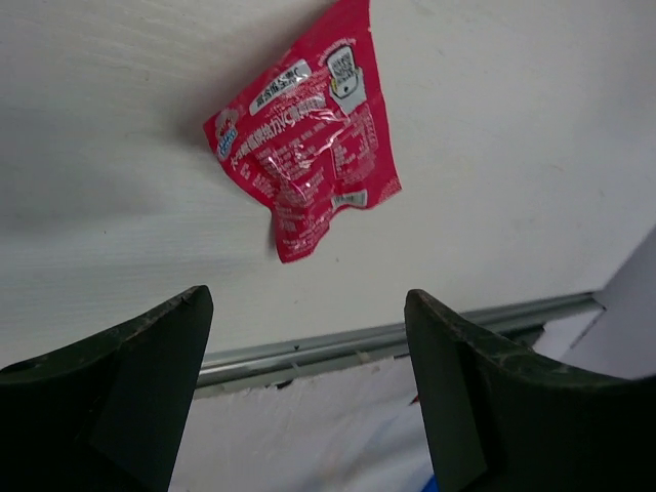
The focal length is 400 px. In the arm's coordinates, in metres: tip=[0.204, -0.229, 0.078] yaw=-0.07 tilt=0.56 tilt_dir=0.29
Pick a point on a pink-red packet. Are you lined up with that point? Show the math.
Pink-red packet: pixel (301, 140)
Where the gripper would land: (239, 207)
Offset right in the image ≈ 0.028 m
Offset up in the image ≈ 0.033 m
Image right, in the arm's axes = (cos(yaw), sin(yaw)) = (cos(-0.07), sin(-0.07)) = (0.998, -0.070)
Image up, in the arm's axes = (-sin(yaw), cos(yaw)) = (0.070, 0.998)
Move = offset right * image right + offset up * image up = 0.028 * (0.998, -0.070) + 0.033 * (0.070, 0.998) = (0.030, 0.031) m
Target = tip + move = (0.204, -0.229) + (0.030, 0.031) = (0.234, -0.198) m
Distance to move = sqrt(0.030^2 + 0.031^2) = 0.043 m
Lined up (within 0.02 m)? 0.043 >= 0.02, so no
